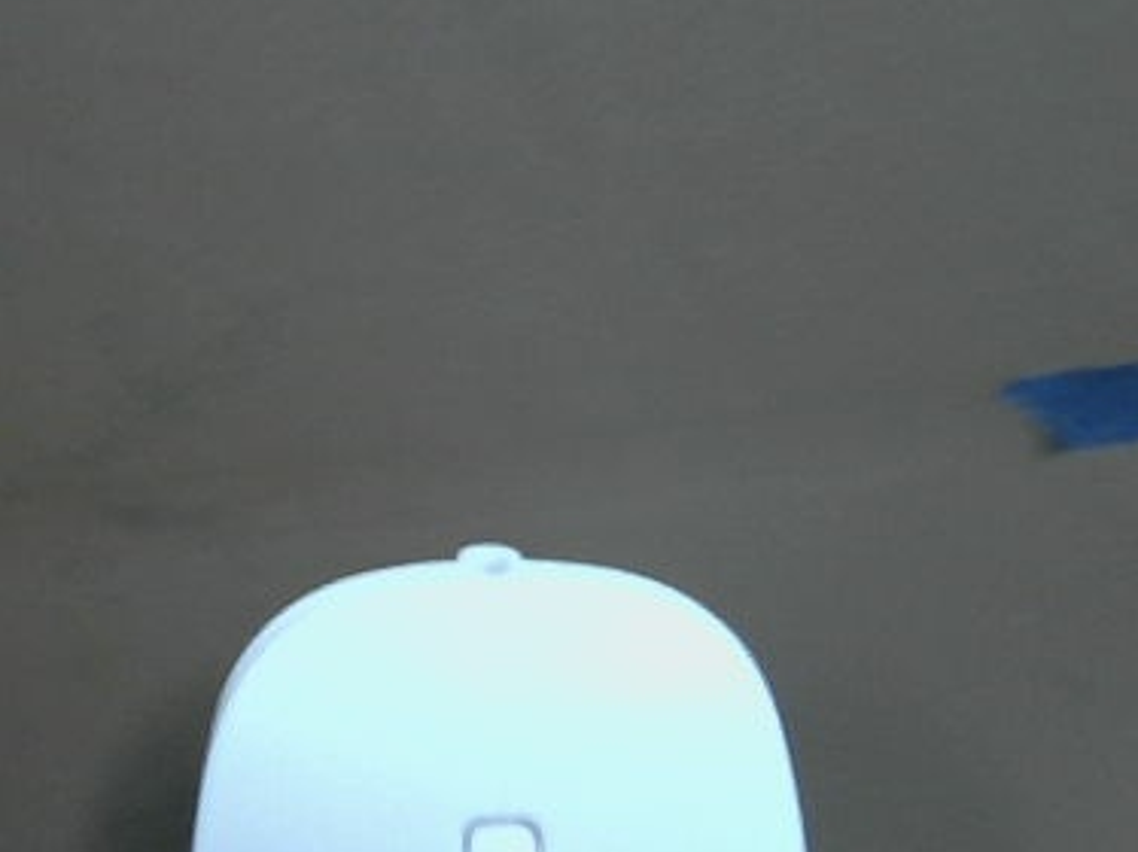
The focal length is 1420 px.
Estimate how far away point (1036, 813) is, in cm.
18.1
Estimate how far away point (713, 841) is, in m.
0.127
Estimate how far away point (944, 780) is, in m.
0.179
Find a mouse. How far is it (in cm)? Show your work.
Location: (497, 795)
Opposite edges: (199, 794), (795, 794)
Size in the image = 795 − 199 = 596 px
Physical size ≈ 5.5 cm
Distance from the camera = focal length × physical size ÷ size in the image = 1420 × 5.5 ÷ 596 = 13.1 cm
